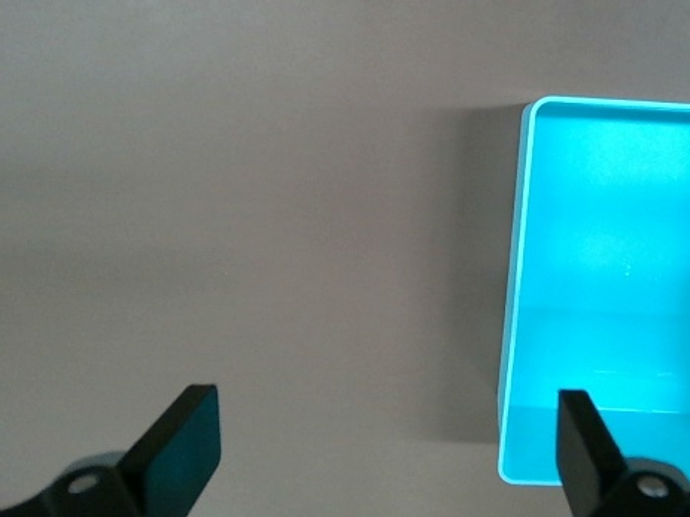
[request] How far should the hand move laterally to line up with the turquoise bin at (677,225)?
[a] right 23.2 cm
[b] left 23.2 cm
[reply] a
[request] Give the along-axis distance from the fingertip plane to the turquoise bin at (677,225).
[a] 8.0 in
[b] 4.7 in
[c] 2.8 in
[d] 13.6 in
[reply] d
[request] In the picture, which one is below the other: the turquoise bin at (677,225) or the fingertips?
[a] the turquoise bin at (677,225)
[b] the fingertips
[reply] b
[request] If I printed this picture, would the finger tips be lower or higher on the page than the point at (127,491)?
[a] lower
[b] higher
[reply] b
